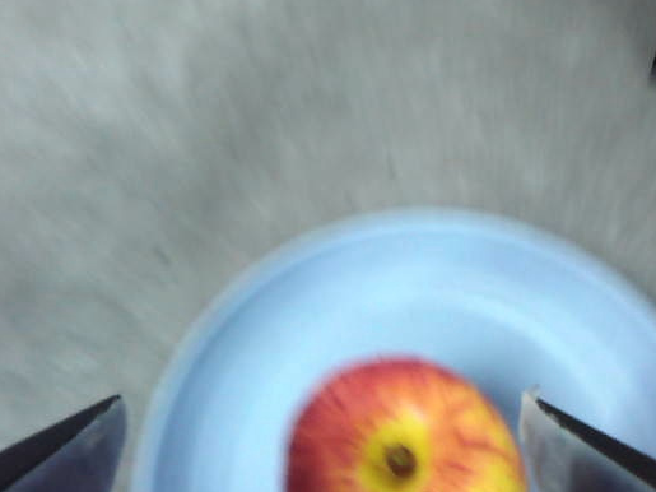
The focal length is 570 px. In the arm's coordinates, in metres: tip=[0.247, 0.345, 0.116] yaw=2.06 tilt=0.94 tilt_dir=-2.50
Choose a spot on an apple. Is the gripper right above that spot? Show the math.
Apple: pixel (404, 486)
Going straight down, the gripper lands at: (347, 443)
Gap right in the picture ≈ 0.014 m
Gap up in the picture ≈ -0.011 m
Picture right, in the arm's axes = (cos(yaw), sin(yaw)) = (cos(2.06), sin(2.06)) = (-0.470, 0.883)
Picture up, in the arm's axes = (-sin(yaw), cos(yaw)) = (-0.883, -0.470)
Move = gap right × picture right + gap up × picture up = 0.014 × (-0.470, 0.883) + (-0.011) × (-0.883, -0.470) = (0.003, 0.018) m
Goal = tip + move = (0.247, 0.345) + (0.003, 0.018) = (0.250, 0.363) m
Distance to move = √(0.003² + 0.018²) = 0.018 m
Lined up (within 0.02 m)? 0.018 < 0.02, so yes
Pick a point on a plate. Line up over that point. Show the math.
Plate: pixel (297, 328)
Going straight down, the gripper lands at: (347, 443)
Gap right in the picture ≈ -0.033 m
Gap up in the picture ≈ 0.076 m
Picture right, in the arm's axes = (cos(yaw), sin(yaw)) = (cos(2.06), sin(2.06)) = (-0.470, 0.883)
Picture up, in the arm's axes = (-sin(yaw), cos(yaw)) = (-0.883, -0.470)
Move = gap right × picture right + gap up × picture up = -0.033 × (-0.470, 0.883) + 0.076 × (-0.883, -0.470) = (-0.052, -0.065) m
Goal = tip + move = (0.247, 0.345) + (-0.052, -0.065) = (0.195, 0.280) m
Distance to move = √((-0.052)² + (-0.065)²) = 0.083 m
Already lined up (within 0.02 m)? 0.083 ≥ 0.02, so no
